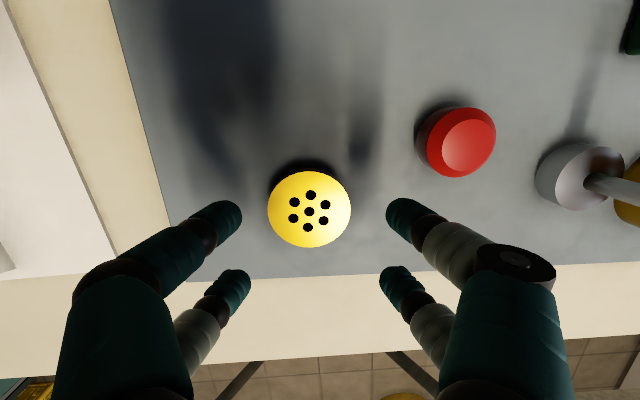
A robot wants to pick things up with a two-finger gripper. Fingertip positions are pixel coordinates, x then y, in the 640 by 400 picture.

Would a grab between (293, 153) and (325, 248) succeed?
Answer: Yes

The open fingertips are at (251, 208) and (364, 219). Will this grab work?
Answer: Yes

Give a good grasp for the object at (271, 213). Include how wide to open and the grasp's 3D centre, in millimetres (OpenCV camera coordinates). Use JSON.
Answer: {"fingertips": [[256, 203], [363, 204]], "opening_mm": 77, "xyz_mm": [-7, 3, 186]}

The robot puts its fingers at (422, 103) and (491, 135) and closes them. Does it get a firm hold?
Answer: Yes

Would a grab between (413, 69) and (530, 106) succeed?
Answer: No

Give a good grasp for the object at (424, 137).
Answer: [[426, 184], [470, 88]]

